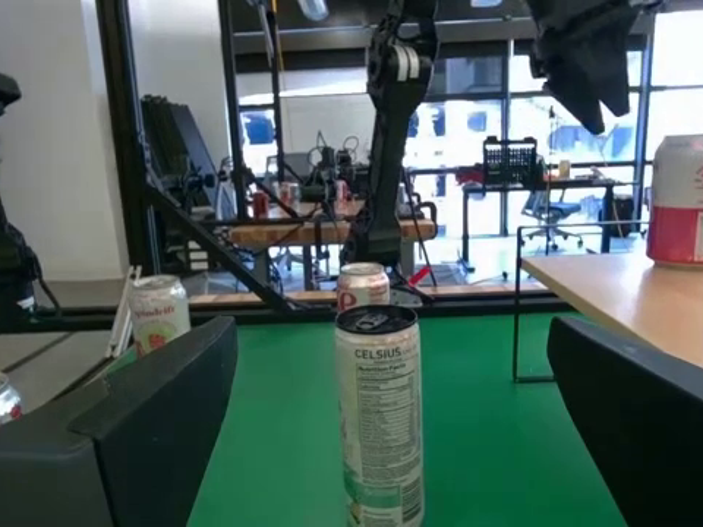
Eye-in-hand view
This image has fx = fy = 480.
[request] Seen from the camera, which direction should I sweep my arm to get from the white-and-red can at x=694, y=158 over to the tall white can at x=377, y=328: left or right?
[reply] left
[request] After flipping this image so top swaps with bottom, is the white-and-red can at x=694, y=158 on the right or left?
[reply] right
